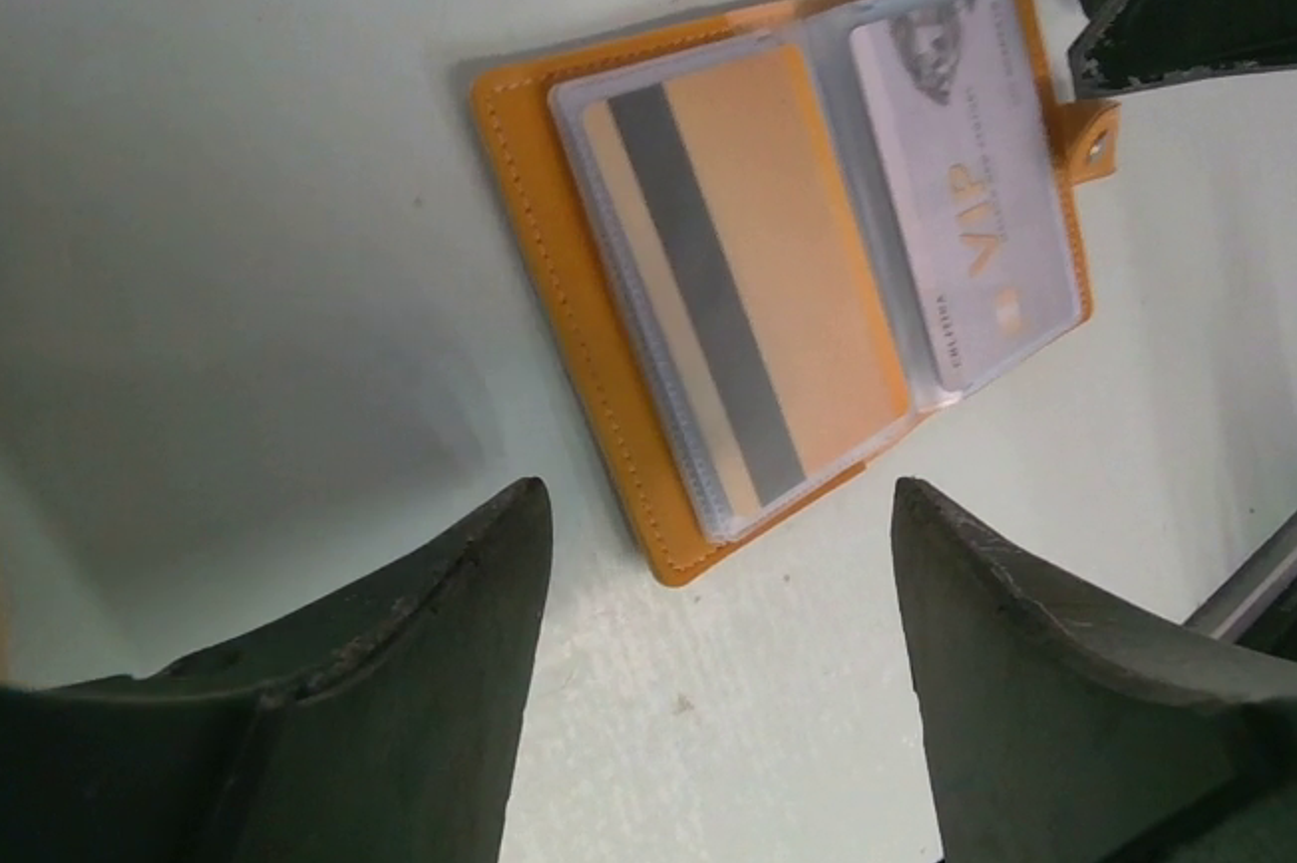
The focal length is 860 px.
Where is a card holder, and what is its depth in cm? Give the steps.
Pixel: (796, 279)
Edge pixels: (747, 9), (914, 422)
Apparent size = sqrt((914 - 747)^2 + (422 - 9)^2) = 445 px
Physical size ≈ 9.8 cm
Depth = focal length * physical size / apparent size = 860 * 9.8 / 445 = 18.9 cm
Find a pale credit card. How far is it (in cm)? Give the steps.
Pixel: (937, 56)
Edge pixels: (928, 4), (1022, 358)
Apparent size = sqrt((1022 - 928)^2 + (358 - 4)^2) = 366 px
Physical size ≈ 8.8 cm
Depth = focal length * physical size / apparent size = 860 * 8.8 / 366 = 20.7 cm
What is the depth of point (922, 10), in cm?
19.3
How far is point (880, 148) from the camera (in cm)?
18.8
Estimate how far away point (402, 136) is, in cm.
14.6
